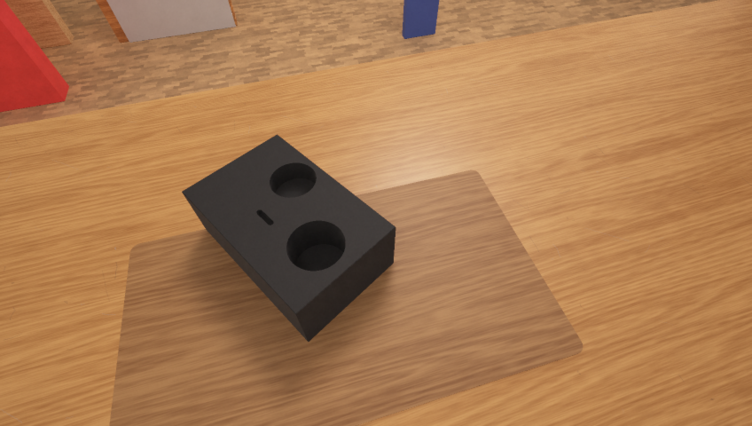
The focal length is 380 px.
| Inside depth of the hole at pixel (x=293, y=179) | 21 mm |
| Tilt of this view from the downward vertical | 37 degrees |
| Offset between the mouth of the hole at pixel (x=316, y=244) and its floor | 35 mm |
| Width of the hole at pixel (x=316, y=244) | 44 mm |
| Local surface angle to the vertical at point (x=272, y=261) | 90 degrees |
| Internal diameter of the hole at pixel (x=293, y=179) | 40 mm |
